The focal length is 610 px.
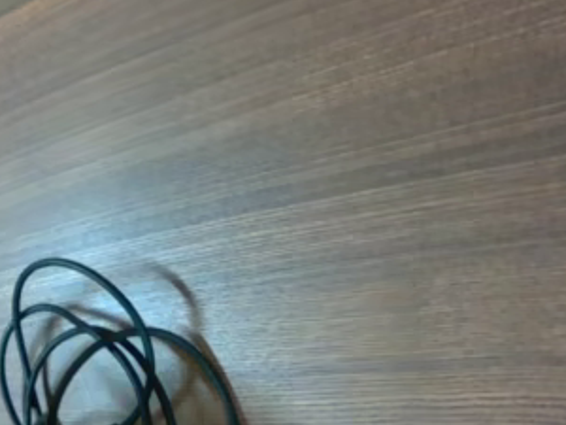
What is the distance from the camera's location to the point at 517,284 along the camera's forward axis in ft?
1.050

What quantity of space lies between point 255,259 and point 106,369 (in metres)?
0.131

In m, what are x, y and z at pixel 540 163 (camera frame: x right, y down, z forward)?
(0.122, -0.023, 0.329)

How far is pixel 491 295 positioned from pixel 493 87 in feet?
0.352

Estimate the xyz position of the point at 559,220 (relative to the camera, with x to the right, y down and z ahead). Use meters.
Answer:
(0.128, 0.005, 0.320)

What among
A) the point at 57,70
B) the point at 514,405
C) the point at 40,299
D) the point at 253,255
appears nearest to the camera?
the point at 514,405

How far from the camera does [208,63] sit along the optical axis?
1.379 feet

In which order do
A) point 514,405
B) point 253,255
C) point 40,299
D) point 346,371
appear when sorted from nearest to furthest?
point 514,405
point 346,371
point 253,255
point 40,299

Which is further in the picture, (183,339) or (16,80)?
(16,80)

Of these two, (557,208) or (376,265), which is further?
(376,265)

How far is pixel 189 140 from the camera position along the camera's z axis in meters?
0.413

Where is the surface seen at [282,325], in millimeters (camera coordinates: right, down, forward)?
(-2, 66, 360)

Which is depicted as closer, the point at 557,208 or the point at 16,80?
the point at 557,208

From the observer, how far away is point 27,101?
0.487m

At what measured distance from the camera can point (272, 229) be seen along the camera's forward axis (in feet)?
1.233

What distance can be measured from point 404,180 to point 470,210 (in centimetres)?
3.8

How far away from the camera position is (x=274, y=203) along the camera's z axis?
379mm

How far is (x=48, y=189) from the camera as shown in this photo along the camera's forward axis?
1.497ft

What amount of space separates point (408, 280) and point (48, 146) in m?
0.294

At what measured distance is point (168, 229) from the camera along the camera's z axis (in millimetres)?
405

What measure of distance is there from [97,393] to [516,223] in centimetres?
27.6

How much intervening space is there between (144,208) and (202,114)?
0.247ft

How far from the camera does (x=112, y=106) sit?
44.7 cm
